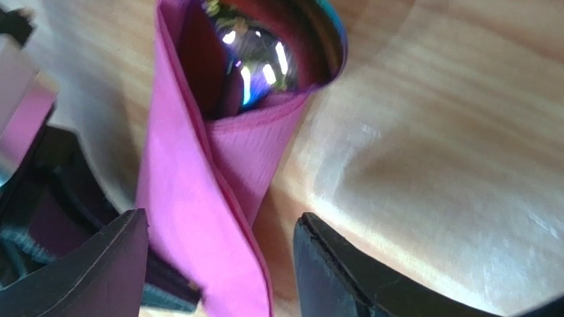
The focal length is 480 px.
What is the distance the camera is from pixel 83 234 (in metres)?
0.197

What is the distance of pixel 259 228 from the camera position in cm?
19.4

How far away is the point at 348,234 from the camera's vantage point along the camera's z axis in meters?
0.163

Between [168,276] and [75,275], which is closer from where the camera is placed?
[75,275]

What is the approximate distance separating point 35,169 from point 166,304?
4.17 inches

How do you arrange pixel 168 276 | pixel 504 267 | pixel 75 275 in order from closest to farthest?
pixel 75 275, pixel 504 267, pixel 168 276

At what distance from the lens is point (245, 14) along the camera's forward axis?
120mm

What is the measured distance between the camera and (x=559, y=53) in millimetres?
97

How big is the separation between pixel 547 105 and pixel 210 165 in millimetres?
97

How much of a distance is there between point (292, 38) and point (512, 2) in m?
0.045

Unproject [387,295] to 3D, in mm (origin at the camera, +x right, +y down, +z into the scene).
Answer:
(17, 23, 84)

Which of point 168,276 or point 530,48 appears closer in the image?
point 530,48

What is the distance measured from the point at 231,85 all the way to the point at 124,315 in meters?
0.070

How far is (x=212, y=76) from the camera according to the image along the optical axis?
143 millimetres

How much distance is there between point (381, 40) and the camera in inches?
4.55

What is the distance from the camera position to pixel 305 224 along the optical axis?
13.0 centimetres

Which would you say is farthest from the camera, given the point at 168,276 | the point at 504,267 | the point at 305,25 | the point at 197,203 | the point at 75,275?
the point at 168,276

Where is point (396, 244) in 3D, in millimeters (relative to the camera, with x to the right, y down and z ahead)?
(34, 26, 153)

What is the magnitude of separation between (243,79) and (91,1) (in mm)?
78

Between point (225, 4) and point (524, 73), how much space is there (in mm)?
68

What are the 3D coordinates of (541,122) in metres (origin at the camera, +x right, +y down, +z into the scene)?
(0.053, -0.007, 0.106)

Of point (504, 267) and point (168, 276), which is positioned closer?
point (504, 267)

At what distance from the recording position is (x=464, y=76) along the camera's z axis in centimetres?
11.0
